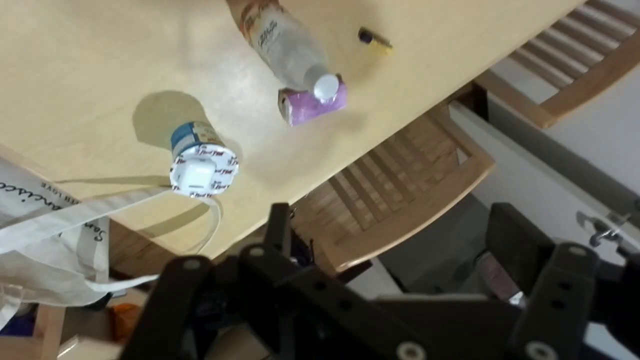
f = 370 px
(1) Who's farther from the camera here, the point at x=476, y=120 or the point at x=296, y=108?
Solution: the point at x=476, y=120
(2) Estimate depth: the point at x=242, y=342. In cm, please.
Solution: 175.5 cm
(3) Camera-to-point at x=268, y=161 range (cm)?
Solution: 68.1 cm
